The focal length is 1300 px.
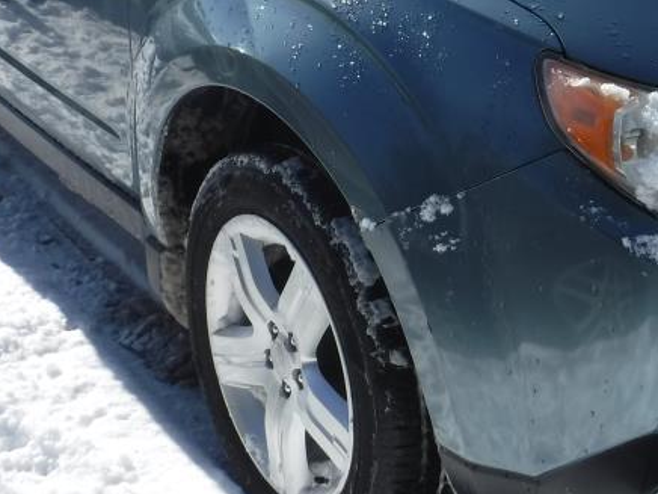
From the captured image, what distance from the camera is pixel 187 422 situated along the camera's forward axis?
291 centimetres

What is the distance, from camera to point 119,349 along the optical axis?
3221 mm

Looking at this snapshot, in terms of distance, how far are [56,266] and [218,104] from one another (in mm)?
1344

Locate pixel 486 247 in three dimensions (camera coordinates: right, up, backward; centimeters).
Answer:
(22, 0, -182)

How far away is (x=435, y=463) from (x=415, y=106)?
63cm

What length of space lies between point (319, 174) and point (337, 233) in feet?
0.43

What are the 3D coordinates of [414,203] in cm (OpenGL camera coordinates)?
(12, 6, -190)

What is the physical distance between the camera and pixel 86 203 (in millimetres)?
3251

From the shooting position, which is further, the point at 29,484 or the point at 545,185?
the point at 29,484

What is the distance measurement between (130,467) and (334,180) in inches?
37.8

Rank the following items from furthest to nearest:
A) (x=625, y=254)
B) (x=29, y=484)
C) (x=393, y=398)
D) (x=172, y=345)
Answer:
(x=172, y=345)
(x=29, y=484)
(x=393, y=398)
(x=625, y=254)

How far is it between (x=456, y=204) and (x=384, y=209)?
0.45ft

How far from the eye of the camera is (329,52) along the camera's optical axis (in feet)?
6.66

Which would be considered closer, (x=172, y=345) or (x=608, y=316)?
(x=608, y=316)

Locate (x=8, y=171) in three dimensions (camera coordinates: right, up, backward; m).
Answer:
(-1.03, 0.25, -4.30)

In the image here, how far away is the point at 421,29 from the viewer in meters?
1.91

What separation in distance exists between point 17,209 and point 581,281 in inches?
103

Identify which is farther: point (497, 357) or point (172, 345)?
point (172, 345)

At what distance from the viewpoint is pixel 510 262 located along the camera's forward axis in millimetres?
1801

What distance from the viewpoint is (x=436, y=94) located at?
187cm

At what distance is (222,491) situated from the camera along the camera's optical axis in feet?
8.65

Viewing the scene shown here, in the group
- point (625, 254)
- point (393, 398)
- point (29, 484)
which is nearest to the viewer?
point (625, 254)

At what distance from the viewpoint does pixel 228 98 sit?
2.42 meters
